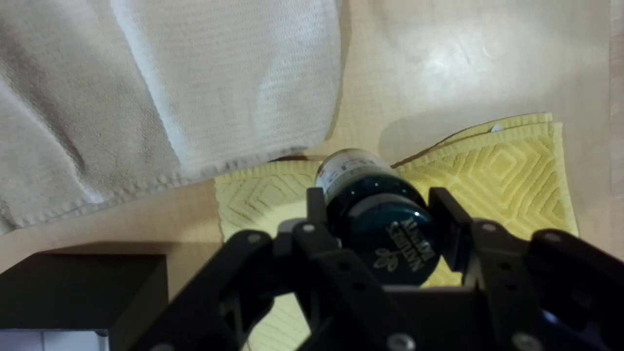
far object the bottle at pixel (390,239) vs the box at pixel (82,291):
the box
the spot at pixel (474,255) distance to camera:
4.5 in
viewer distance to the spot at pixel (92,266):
12.2 in
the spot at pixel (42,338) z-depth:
9.1 in
